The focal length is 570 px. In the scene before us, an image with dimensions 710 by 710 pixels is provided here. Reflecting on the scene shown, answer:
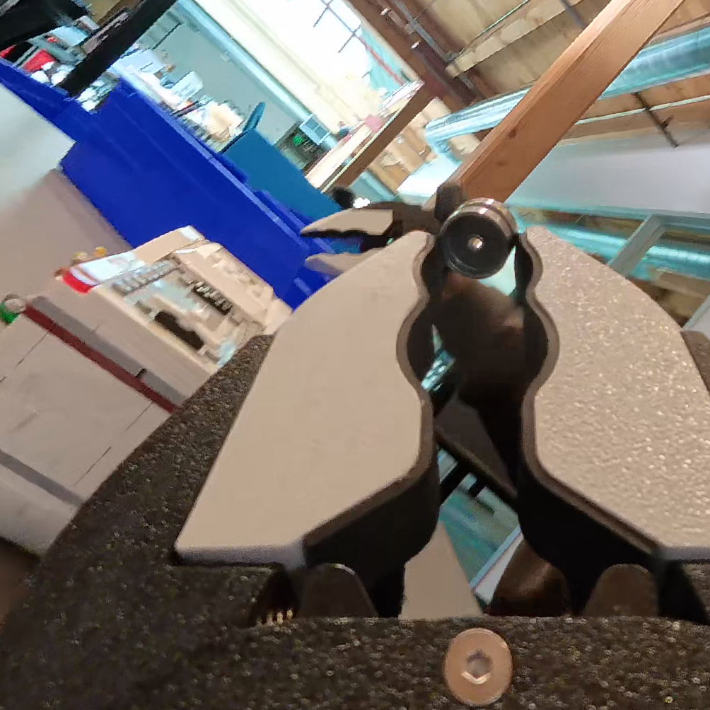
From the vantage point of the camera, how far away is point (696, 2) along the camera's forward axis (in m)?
2.570

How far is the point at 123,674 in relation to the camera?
0.063m

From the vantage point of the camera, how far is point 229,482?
78 mm

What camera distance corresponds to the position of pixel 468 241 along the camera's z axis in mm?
131

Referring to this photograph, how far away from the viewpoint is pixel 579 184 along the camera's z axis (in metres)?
4.370

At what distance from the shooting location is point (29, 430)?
0.182 m

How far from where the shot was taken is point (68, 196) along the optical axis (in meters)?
0.524
